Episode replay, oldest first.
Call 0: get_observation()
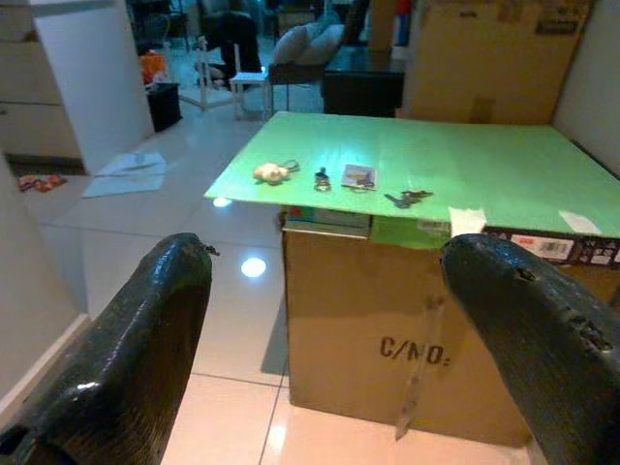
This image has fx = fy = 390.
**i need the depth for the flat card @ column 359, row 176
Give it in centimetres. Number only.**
59.3

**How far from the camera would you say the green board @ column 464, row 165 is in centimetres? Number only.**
64.5

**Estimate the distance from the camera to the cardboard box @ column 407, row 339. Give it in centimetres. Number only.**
68.4

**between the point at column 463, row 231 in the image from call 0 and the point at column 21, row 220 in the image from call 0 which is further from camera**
point at column 21, row 220 in the image from call 0

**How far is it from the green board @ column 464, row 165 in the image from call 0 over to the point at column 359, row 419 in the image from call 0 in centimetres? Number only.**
59.2

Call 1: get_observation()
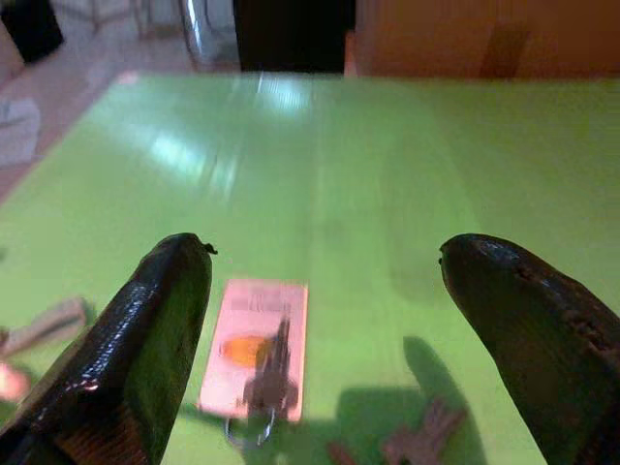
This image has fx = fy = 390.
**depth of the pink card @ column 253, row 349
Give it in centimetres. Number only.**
18.8

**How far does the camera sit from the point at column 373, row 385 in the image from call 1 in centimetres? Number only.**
17.9

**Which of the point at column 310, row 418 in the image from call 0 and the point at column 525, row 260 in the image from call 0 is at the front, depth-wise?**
point at column 525, row 260 in the image from call 0

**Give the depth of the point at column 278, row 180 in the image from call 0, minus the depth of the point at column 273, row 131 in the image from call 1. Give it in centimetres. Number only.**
22.4

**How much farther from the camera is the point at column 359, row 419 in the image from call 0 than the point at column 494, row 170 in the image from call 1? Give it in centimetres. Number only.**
55.7

